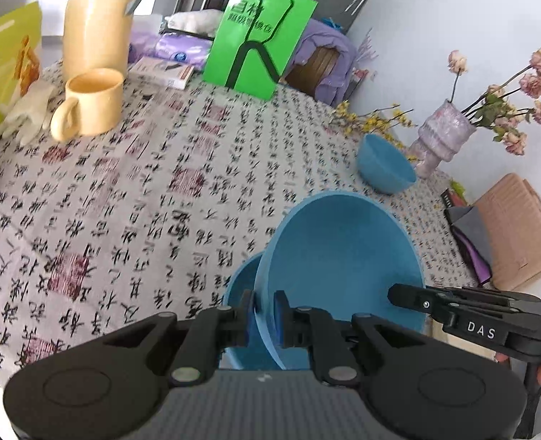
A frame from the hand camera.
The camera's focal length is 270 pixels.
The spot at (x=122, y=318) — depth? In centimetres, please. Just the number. 21.3
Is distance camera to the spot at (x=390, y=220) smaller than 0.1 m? No.
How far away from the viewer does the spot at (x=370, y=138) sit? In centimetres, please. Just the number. 53.1
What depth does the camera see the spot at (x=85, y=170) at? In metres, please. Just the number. 0.286
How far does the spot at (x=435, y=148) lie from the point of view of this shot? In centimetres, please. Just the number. 62.2
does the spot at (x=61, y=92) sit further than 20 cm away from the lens Yes.
